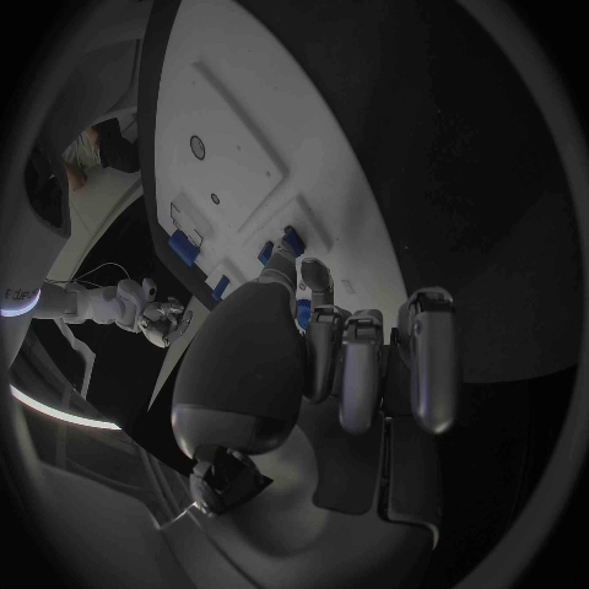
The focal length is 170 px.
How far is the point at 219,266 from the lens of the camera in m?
0.27

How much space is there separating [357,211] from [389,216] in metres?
0.03

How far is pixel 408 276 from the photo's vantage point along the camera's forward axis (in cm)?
14.1

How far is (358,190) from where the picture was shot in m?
0.11

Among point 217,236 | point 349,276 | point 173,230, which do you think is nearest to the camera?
point 349,276

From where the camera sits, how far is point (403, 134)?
71 mm

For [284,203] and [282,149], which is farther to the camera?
[284,203]

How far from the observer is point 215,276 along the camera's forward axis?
31.4 centimetres

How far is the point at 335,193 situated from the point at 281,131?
55mm

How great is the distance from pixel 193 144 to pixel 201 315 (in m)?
1.59

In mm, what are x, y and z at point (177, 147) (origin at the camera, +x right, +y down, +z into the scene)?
(-133, -131, 128)

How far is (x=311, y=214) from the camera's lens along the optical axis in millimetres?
136

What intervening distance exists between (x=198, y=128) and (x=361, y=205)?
0.503ft

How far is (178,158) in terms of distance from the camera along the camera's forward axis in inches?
5.48

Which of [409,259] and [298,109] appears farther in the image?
[409,259]

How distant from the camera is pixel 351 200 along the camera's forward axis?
11.5 cm

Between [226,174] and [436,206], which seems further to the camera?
[226,174]

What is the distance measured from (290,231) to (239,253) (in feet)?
0.40

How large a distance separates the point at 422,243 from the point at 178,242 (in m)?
0.36

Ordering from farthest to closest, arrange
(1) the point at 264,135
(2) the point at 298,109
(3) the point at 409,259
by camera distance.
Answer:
1. (3) the point at 409,259
2. (1) the point at 264,135
3. (2) the point at 298,109

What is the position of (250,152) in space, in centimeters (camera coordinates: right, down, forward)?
(-3.7, -9.0, 11.0)

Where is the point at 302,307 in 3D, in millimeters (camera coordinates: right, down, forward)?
(7, 13, 243)

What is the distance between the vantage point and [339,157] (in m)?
0.10
